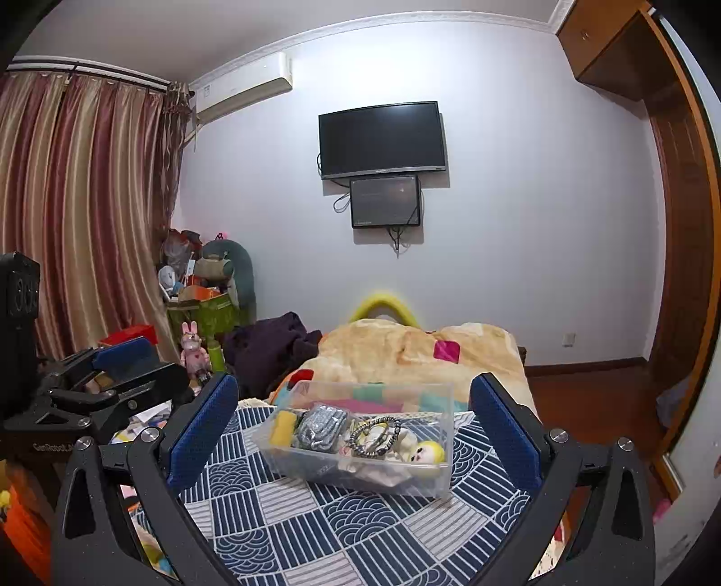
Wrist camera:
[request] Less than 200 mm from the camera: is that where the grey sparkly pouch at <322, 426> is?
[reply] no
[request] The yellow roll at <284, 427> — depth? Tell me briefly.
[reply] Roughly 325 mm from the viewpoint.
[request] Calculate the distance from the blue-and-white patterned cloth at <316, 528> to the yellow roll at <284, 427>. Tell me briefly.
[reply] Looks like 138 mm.
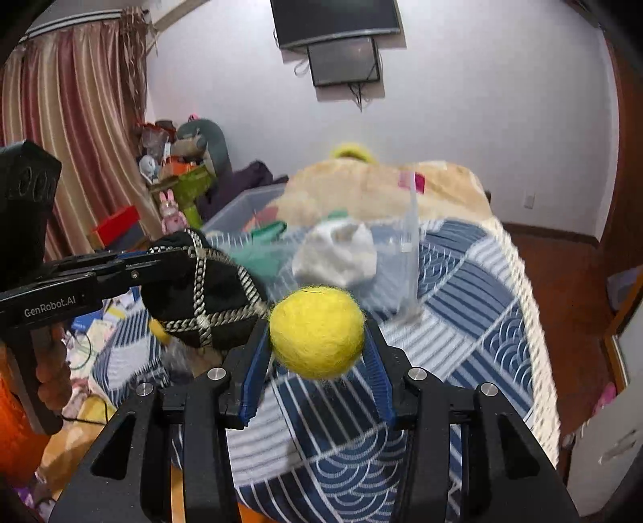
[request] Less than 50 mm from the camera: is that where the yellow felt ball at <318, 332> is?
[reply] no
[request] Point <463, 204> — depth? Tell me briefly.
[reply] Roughly 592 mm from the viewpoint.
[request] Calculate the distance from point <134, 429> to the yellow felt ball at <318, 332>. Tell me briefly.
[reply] Looks like 73 mm.
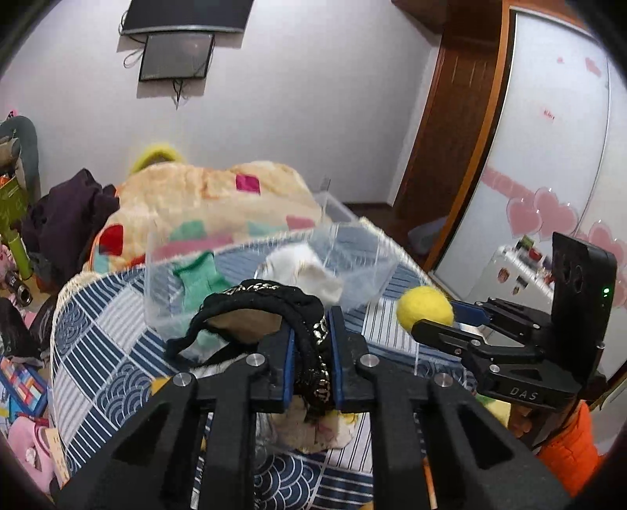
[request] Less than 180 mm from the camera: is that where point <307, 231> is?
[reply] no
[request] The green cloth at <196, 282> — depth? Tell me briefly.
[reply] Roughly 233 mm from the viewpoint.
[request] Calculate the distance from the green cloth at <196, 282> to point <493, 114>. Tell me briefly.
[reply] Looks like 1421 mm.
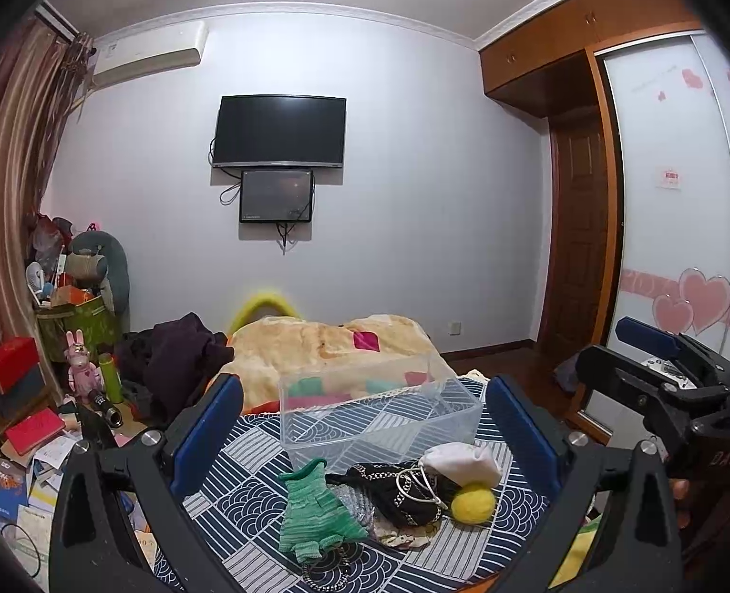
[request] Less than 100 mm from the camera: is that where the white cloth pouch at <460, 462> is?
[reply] no
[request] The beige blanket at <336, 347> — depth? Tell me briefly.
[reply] Roughly 870 mm from the viewpoint.
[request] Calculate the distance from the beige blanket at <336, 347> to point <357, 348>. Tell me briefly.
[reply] Looks like 63 mm.
